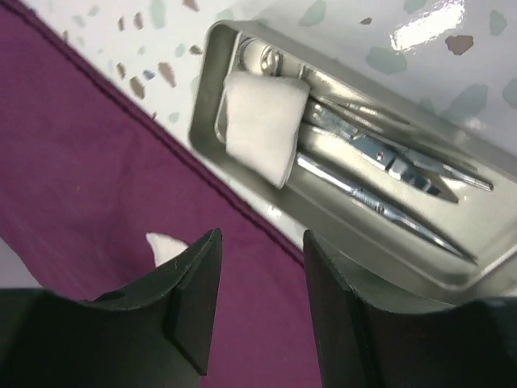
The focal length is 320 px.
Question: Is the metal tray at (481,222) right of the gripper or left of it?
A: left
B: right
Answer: B: right

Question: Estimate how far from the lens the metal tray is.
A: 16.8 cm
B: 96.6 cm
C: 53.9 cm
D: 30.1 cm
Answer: A: 16.8 cm

